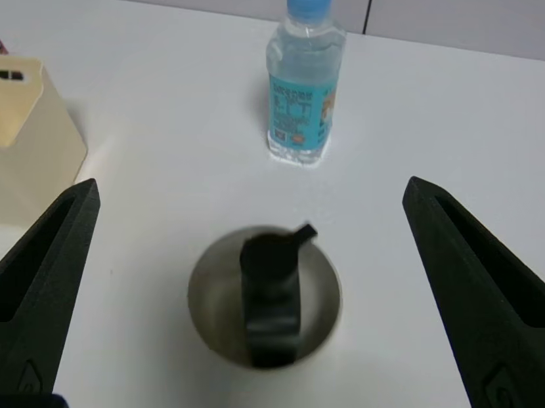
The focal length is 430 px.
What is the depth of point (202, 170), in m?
0.463
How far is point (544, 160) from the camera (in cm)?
42.6
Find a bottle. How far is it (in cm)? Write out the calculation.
Position in the image: (304, 52)
Opposite edges: (267, 62), (338, 74)
Span in the image = √((338 - 267)² + (74 - 62)²) = 72 px
Actual span ≈ 6.0 cm
Depth = focal length × actual span / span in the image = 430 × 6.0 / 72 = 35.8 cm
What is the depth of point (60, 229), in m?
0.107
